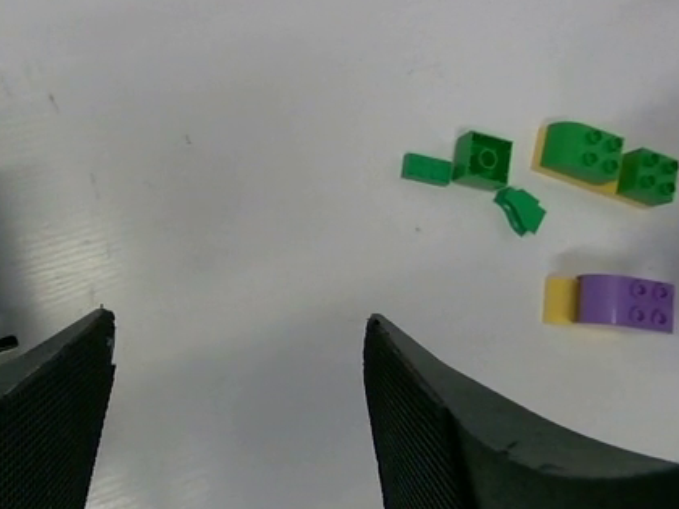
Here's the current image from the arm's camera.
**Question:** How far forward is the green lego at pixel 480,154, measured from the fingertips along where the gripper points in mm? Reply in plain English.
**Answer:** Moving straight along its axis, the tool tip reaches the level of the green lego at pixel 480,154 after 236 mm.

**Question:** Along the gripper's pointing direction, would the purple lego at pixel 613,299 lie beyond a 210 mm advance? Return a boolean.
**Answer:** false

**Question:** Checking alignment with the green lego at pixel 480,154: does the arm go left or right? Reply in plain English.
**Answer:** The lateral correction needed for the green lego at pixel 480,154 is to the right.

**Question:** How far do I shift left or right to line up with the purple lego at pixel 613,299 in mm? Reply in plain English.
**Answer:** Lining my fingers up with the purple lego at pixel 613,299 takes a sideways move of 222 mm right.

